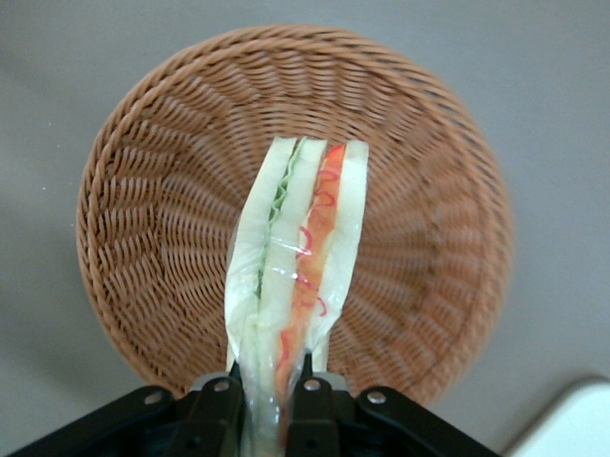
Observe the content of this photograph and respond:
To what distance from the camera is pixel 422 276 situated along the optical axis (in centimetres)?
29.8

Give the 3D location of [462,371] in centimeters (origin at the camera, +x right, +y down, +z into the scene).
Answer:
(10.9, 9.9, 26.3)

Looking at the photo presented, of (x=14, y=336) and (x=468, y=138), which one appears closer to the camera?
(x=468, y=138)

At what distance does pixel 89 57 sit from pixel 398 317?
0.312 m

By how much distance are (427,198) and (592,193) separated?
12.7cm

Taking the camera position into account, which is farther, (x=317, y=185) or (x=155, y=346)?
(x=155, y=346)

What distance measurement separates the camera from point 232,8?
10.87 inches

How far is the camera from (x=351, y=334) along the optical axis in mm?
314

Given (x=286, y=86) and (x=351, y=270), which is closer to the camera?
(x=351, y=270)

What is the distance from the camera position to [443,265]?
284mm

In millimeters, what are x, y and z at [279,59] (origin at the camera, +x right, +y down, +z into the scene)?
(-16, -105, 239)

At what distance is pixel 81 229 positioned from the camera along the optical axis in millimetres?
267

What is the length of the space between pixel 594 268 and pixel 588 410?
12.9 centimetres

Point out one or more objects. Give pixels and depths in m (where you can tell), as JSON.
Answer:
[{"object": "reddish-brown wicker basket", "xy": [166, 177], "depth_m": 0.295}, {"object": "clear-wrapped sandwich", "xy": [296, 257]}, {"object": "tray", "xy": [571, 431], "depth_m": 0.332}]

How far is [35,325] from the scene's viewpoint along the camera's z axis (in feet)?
1.141

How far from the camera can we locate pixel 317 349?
13.3 cm

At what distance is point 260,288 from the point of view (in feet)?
0.448

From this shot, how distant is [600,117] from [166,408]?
330 millimetres
